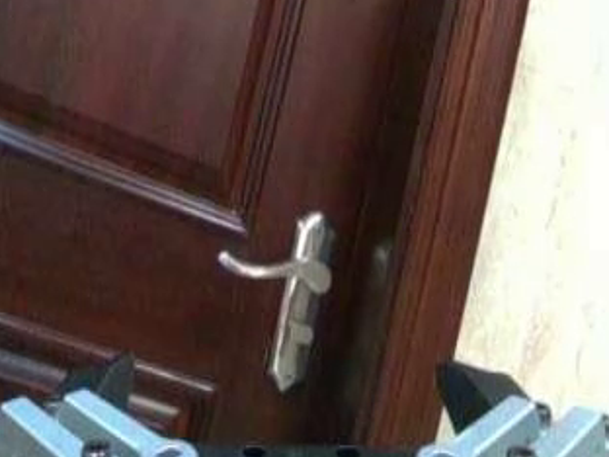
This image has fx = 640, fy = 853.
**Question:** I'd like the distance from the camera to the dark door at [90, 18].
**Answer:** 628 mm.

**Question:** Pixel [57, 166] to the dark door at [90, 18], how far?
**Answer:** 119 mm.

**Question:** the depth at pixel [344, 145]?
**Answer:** 709 mm.

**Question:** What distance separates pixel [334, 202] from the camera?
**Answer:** 709 mm.

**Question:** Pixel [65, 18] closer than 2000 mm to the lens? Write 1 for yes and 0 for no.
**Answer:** 1

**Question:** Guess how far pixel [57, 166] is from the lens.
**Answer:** 623 mm.

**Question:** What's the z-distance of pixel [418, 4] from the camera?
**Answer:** 690 mm.

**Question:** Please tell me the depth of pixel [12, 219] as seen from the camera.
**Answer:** 615 mm.

